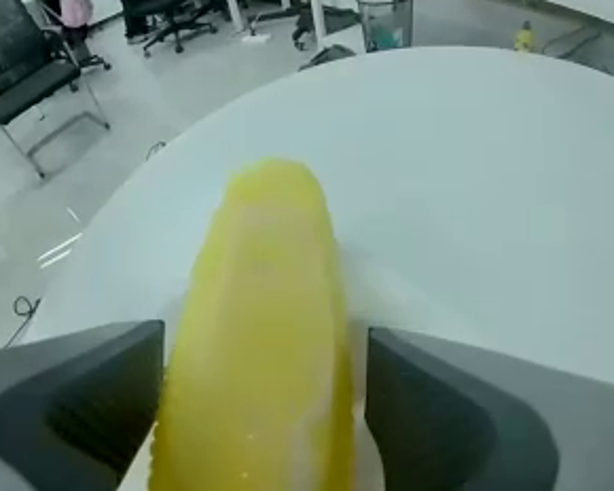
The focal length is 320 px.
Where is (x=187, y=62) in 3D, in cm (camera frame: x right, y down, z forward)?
(-80.9, -123.7, 183.5)

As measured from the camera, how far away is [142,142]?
136.7 centimetres

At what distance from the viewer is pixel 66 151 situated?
4.731 ft

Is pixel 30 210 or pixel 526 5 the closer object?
pixel 526 5

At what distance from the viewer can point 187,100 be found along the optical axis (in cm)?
152.9

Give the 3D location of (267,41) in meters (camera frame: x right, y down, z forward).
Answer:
(-0.237, -1.348, 1.821)

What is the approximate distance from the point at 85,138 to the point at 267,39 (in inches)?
53.05

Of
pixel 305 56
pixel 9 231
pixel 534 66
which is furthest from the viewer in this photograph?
pixel 305 56

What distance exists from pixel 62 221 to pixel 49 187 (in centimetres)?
32.9

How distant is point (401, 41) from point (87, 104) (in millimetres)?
1992

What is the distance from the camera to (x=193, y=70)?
5.695 feet

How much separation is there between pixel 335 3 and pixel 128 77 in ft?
5.38

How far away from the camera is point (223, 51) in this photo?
1839 mm

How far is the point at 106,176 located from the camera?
126.3 centimetres

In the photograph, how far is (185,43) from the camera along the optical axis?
2.08 meters

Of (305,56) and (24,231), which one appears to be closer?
(24,231)

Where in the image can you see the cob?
(250, 398)

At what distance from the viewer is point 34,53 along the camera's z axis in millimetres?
1142
